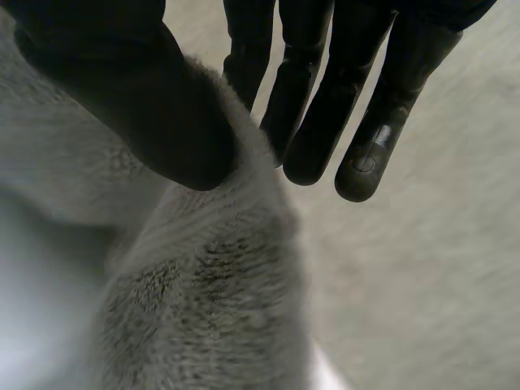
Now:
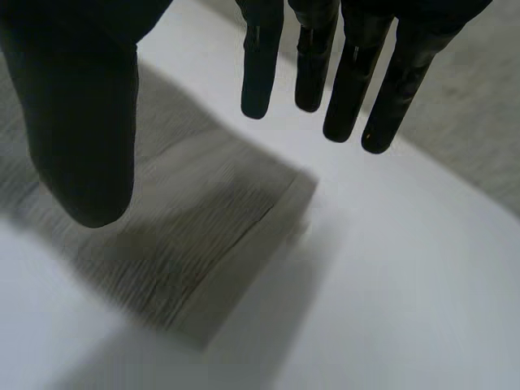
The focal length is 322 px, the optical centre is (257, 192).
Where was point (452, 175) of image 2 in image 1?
[323, 357]
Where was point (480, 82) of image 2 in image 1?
[355, 291]
